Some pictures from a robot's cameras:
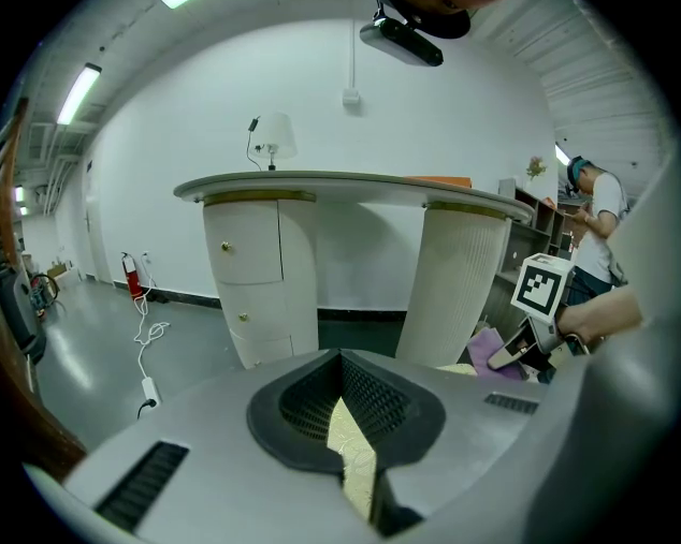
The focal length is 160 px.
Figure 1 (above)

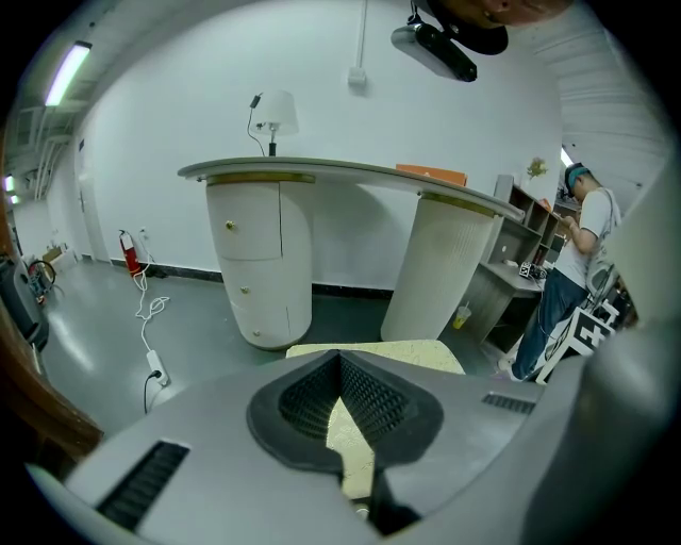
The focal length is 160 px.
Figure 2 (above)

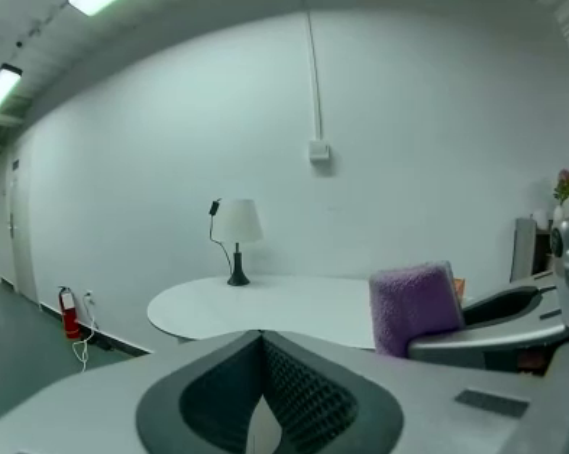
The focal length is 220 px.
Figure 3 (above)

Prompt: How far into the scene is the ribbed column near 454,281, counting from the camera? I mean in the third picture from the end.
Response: 17.3 inches

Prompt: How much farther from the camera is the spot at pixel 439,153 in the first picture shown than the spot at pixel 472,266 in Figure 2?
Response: 9.4 inches

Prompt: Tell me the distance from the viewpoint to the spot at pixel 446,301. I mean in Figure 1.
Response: 18.5 inches

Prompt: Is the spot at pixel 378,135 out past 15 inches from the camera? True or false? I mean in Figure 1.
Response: true

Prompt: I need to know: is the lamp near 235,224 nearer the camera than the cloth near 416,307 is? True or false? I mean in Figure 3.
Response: false

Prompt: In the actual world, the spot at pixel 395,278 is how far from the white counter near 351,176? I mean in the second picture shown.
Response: 33.8 inches

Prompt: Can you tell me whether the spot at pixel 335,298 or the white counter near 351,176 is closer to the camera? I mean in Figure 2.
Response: the white counter near 351,176

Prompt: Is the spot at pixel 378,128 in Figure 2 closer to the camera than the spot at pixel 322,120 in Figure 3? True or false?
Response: true

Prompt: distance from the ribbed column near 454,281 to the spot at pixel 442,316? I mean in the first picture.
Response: 5.1 inches

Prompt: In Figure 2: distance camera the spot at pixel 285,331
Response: 26.1 inches

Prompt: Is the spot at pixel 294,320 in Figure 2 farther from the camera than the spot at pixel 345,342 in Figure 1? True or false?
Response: false

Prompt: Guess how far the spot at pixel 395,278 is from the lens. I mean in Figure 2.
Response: 42.9 inches

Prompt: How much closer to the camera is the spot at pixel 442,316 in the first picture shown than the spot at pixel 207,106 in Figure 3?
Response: 21.8 inches

